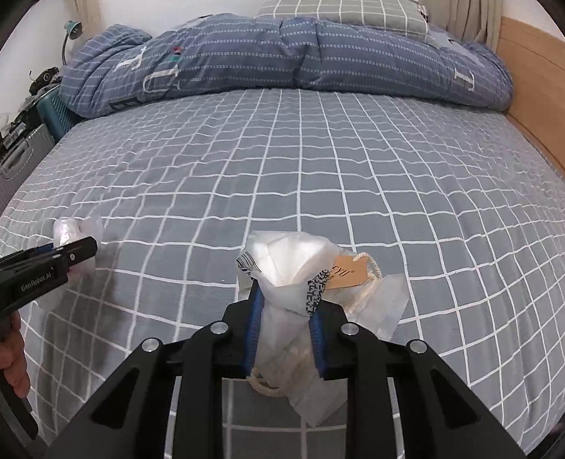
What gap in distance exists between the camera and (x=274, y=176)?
26.9 centimetres

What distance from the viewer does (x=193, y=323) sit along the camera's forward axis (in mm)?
155

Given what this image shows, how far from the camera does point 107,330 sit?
14.7 centimetres

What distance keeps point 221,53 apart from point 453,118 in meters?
0.68

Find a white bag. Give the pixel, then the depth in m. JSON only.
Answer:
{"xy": [291, 280], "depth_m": 0.103}

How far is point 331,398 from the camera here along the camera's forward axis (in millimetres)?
81

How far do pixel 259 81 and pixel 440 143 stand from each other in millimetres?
471

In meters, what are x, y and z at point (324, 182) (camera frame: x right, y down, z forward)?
(0.049, -0.055, 0.258)

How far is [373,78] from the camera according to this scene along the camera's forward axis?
47.7 centimetres

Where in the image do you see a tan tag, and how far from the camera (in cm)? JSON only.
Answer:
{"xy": [349, 272], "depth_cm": 11.4}

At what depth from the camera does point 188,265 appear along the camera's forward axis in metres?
0.19

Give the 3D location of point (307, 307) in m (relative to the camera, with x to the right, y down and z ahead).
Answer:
(0.011, 0.033, 0.093)

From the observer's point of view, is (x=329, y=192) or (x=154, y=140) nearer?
(x=329, y=192)

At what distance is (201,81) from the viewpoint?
1.681 feet

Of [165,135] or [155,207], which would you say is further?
[165,135]

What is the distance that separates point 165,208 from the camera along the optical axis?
0.24 metres

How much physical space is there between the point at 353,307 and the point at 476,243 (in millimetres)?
207

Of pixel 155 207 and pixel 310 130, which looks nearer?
pixel 155 207

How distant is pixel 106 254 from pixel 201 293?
0.456 ft
